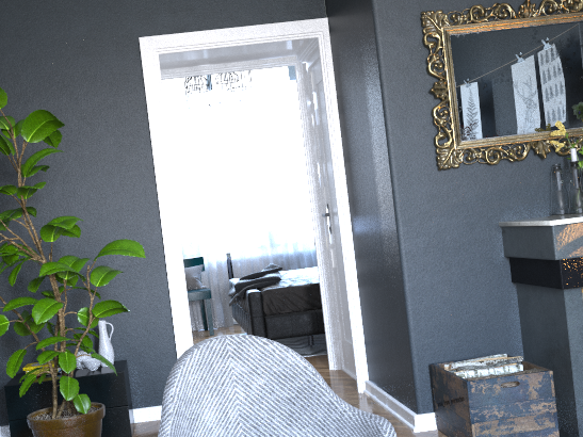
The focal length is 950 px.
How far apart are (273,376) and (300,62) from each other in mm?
4363

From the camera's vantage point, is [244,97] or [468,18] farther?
[244,97]

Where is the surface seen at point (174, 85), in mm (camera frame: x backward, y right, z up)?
(-10182, -1266, 1429)

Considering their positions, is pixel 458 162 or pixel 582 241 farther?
pixel 458 162

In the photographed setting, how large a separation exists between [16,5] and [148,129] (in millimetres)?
1061

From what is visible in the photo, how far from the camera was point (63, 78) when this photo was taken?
5.57 meters

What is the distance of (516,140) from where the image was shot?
15.5 feet

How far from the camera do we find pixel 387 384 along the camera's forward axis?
527 cm

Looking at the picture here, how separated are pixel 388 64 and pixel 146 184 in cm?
173

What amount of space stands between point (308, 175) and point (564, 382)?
2849 mm

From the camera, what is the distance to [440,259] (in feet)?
15.4

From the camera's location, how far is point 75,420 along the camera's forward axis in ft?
14.2

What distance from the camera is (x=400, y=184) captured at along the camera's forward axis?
4.67 m

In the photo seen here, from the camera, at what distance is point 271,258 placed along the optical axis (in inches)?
406

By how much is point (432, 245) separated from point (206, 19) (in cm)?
205

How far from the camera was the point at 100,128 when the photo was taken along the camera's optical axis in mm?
5590

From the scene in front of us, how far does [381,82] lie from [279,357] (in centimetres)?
236

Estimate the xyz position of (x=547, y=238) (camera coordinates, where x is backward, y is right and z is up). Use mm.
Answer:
(-4207, 1109, -88)

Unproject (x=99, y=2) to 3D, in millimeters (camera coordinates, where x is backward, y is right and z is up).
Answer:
(-5602, -1141, 1282)

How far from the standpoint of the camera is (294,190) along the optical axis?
33.8 feet

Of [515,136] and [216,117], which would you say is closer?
[515,136]

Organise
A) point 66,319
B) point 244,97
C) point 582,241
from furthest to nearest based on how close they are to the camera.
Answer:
1. point 244,97
2. point 66,319
3. point 582,241

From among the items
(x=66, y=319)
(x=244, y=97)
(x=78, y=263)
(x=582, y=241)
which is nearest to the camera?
(x=582, y=241)
